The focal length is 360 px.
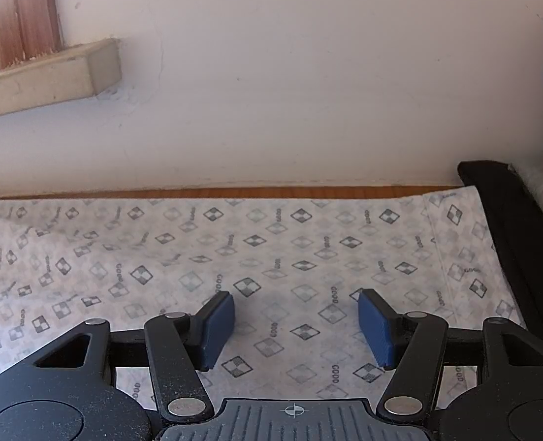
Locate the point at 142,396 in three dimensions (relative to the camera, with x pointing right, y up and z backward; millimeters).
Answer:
(-52, -70, -128)

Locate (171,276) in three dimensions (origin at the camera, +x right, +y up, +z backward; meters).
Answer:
(-0.051, -0.028, -0.180)

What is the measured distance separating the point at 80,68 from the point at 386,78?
0.181 meters

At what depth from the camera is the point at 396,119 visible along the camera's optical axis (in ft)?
0.722

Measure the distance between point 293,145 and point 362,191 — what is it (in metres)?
0.056

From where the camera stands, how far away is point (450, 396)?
0.393 feet

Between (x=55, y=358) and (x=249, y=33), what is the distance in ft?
0.621

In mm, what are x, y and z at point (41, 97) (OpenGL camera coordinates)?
(-143, 75, -185)

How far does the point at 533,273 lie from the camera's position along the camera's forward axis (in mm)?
150

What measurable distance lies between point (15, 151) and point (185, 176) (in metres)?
0.153

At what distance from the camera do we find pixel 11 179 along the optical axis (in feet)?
0.863

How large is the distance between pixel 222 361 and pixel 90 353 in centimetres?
8.1

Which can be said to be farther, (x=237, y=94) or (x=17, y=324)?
(x=237, y=94)

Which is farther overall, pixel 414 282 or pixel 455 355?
pixel 414 282

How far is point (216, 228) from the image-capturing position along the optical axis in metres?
0.208

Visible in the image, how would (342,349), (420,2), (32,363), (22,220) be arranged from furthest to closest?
(22,220) → (420,2) → (342,349) → (32,363)

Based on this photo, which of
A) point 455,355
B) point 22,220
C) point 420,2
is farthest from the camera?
point 22,220

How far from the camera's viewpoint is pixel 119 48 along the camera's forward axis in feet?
0.647

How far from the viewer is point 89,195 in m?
0.263

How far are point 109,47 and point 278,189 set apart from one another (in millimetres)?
145

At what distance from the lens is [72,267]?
188mm

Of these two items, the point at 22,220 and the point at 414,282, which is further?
the point at 22,220

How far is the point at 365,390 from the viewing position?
127 mm
